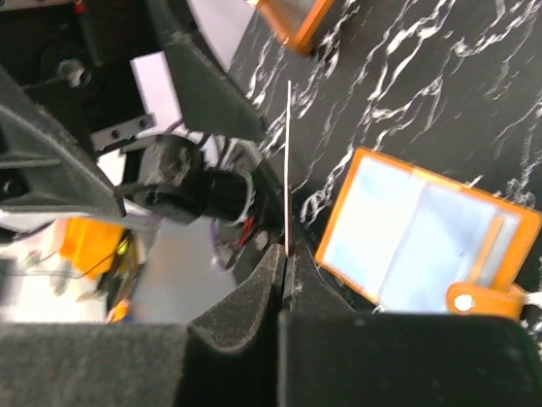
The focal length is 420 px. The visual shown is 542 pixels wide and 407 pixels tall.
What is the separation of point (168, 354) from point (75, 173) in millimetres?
171

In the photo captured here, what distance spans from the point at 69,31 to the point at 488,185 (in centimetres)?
26.2

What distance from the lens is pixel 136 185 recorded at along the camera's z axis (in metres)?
0.429

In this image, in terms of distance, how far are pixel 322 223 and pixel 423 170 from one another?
0.388 ft

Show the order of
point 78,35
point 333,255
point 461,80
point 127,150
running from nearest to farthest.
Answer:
1. point 78,35
2. point 461,80
3. point 333,255
4. point 127,150

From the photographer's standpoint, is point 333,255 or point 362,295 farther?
point 333,255

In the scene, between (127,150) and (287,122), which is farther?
(287,122)

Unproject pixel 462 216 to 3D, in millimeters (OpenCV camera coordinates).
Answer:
(122, 8, 255)

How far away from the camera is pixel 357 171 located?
13.37 inches

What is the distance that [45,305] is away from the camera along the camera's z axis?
1599 millimetres

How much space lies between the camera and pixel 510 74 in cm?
25.7

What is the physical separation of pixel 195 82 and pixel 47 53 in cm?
7.7

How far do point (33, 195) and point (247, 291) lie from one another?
0.160m

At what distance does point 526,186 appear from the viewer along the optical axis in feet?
0.762

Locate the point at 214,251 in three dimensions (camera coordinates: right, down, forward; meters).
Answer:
(-0.074, 0.064, 0.578)

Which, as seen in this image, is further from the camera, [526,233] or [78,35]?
[78,35]

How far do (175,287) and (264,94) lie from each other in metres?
0.328

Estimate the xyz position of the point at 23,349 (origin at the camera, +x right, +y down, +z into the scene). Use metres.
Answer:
(-0.019, 0.011, 0.034)

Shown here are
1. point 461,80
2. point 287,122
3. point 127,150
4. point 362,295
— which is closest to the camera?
point 461,80

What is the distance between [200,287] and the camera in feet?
1.957

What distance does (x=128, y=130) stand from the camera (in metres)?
0.272

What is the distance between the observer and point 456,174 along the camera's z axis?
0.276 m

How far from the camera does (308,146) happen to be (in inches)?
17.29
